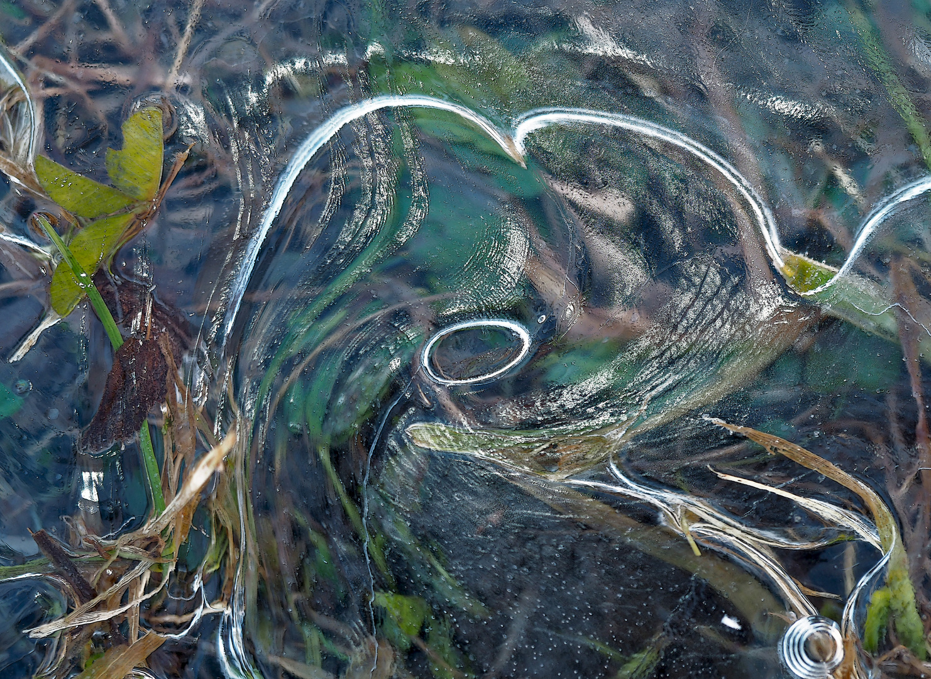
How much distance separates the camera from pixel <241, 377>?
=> The camera is 0.109 meters from pixel <241, 377>.
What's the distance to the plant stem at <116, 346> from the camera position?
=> About 0.108 meters.
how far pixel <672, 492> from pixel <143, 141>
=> Estimated: 0.109 meters.
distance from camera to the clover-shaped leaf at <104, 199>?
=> About 0.108 meters.
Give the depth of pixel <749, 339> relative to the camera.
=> Pixel <749, 339> sits about 0.105 meters away.
